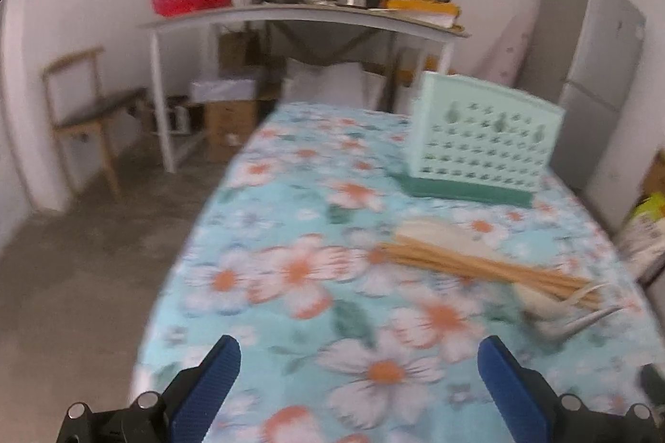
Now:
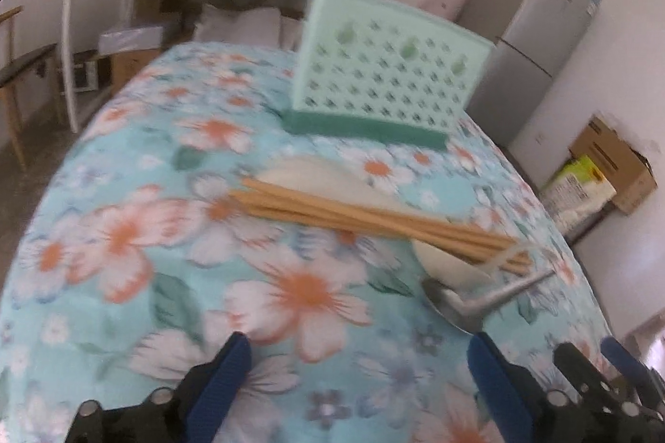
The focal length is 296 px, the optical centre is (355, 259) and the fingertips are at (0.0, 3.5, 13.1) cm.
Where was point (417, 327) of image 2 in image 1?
[517, 346]
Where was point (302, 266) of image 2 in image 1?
[439, 300]
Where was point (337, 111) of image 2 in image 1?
[447, 178]
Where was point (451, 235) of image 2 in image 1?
[540, 279]
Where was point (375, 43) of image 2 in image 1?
[474, 121]
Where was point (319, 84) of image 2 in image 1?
[433, 156]
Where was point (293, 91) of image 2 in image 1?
[409, 160]
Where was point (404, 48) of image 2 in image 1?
[497, 124]
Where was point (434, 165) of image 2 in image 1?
[524, 221]
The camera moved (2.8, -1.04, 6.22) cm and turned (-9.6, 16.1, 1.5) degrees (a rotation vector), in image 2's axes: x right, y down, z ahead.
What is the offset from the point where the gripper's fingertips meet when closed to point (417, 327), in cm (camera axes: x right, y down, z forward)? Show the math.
Same point in image 1: (517, 346)
Lens distortion: too large to triangulate
Estimated depth ~ 15.4 cm
Right of the camera ~ 3.3 cm
Down from the camera ~ 3.7 cm
Offset = (right, down, depth) - fingertips = (3.3, 3.7, 15.4) - (0.0, 3.5, 13.1) = (3.3, 0.2, 2.3) cm
Between the fingers? no
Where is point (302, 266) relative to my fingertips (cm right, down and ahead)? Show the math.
Same point in image 1: (439, 300)
Lens distortion: too large to triangulate
Estimated depth ~ 14.9 cm
Right of the camera = (x - centre x) * depth / focal length = (302 - 355) * 14.9 / 296 = -2.7 cm
Down from the camera = (y - centre y) * depth / focal length = (266 - 259) * 14.9 / 296 = 0.4 cm
Offset = (right, down, depth) - fingertips = (-2.7, 0.4, 14.9) - (0.0, 3.5, 13.1) = (-2.7, -3.1, 1.8) cm
Between the fingers? no
